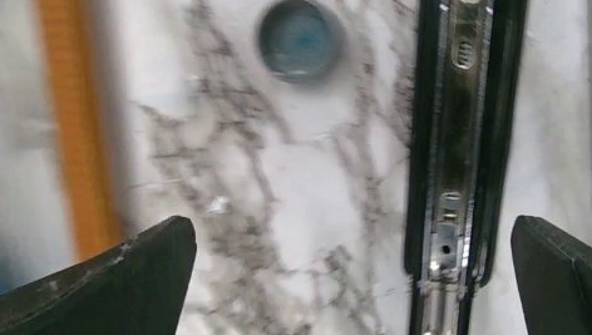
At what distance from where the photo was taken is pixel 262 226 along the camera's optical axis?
0.806 ft

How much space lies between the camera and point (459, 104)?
0.180m

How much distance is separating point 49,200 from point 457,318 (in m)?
0.196

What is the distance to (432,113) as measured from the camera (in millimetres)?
193

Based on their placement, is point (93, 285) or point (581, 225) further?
point (581, 225)

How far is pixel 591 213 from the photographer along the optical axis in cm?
19.9

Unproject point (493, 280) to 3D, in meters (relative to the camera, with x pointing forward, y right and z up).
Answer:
(0.218, 0.083, -0.047)

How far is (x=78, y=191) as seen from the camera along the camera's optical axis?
0.793ft

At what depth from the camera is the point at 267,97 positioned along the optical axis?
0.232 m

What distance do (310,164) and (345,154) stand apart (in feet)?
0.053

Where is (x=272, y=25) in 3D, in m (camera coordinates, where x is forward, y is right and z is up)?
(0.214, -0.008, 0.055)

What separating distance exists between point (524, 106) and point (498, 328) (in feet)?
0.313

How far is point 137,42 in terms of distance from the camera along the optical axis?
24.5 cm

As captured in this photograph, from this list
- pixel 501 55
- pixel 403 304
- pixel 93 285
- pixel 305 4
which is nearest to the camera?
pixel 93 285

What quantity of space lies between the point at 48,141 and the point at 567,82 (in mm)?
229

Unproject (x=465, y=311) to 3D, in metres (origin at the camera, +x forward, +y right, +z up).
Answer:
(0.200, 0.065, -0.055)

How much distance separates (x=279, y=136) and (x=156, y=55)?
63 millimetres

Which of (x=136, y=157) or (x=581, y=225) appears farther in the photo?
(x=136, y=157)

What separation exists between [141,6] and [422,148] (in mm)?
133

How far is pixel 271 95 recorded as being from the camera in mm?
231

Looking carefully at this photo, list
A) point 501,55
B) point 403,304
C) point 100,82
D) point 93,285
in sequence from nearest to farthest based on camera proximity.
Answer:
1. point 93,285
2. point 501,55
3. point 403,304
4. point 100,82

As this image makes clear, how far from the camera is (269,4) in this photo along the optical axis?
0.223 meters

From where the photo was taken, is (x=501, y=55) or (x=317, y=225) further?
(x=317, y=225)
